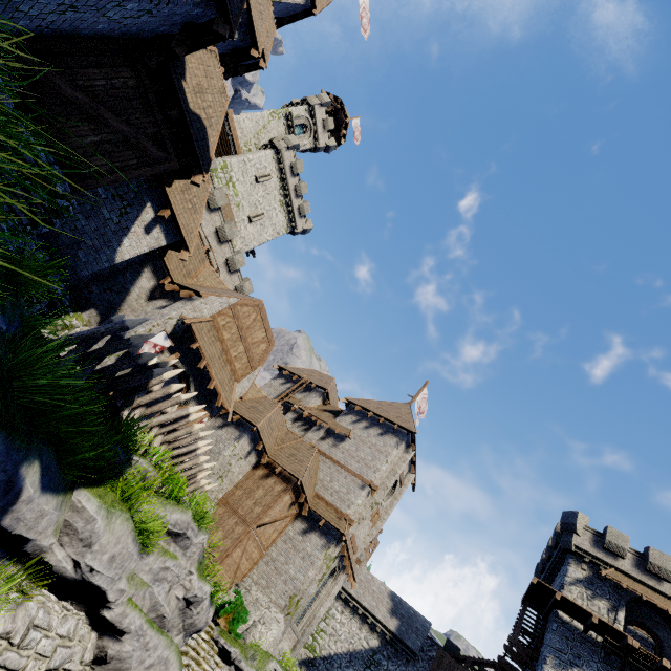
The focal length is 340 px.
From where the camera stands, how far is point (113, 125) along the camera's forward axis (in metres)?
8.92

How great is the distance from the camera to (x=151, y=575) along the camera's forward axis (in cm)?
793

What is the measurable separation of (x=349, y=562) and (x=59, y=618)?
20.3 meters

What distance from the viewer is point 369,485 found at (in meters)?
23.2

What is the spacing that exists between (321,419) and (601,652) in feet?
76.6

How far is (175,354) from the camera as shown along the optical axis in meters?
14.4

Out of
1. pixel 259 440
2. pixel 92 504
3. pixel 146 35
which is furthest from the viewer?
pixel 259 440

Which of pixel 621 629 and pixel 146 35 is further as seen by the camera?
pixel 621 629

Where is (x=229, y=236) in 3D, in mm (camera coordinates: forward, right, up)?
(31562, -10011, 9321)

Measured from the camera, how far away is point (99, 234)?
472 inches

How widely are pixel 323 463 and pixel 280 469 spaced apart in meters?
4.75

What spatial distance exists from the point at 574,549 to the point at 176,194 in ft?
116

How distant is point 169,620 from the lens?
911 cm

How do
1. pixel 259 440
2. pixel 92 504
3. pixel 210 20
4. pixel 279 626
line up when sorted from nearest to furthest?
1. pixel 92 504
2. pixel 210 20
3. pixel 279 626
4. pixel 259 440

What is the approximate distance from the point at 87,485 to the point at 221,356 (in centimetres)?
1148

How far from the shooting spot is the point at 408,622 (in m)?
29.5

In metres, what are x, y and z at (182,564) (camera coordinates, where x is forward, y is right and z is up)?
(8.91, -4.05, -6.08)

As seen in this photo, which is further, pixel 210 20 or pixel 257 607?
pixel 257 607

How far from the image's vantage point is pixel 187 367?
16.2 m

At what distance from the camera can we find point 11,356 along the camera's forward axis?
4.17m

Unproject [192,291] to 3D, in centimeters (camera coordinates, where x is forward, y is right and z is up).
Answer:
(1602, -683, 208)

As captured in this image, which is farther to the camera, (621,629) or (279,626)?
(621,629)

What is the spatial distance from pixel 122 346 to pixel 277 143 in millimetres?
39491
